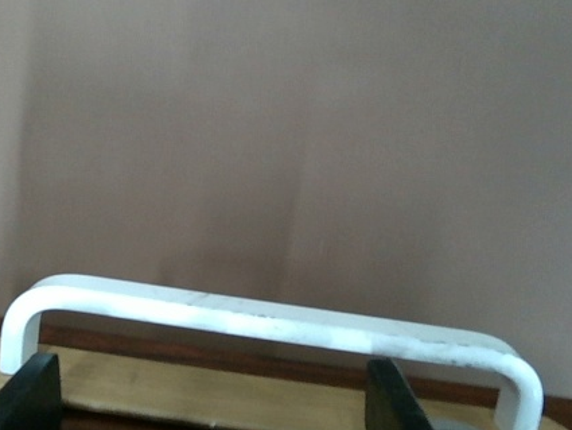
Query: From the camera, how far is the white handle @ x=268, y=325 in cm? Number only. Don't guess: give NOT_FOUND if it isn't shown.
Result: 15.8
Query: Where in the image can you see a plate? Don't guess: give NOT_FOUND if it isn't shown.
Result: NOT_FOUND
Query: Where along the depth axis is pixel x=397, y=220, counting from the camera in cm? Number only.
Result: 31.0
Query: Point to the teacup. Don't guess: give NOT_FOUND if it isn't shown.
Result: NOT_FOUND
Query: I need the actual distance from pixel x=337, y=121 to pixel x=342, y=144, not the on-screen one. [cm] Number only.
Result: 1.3
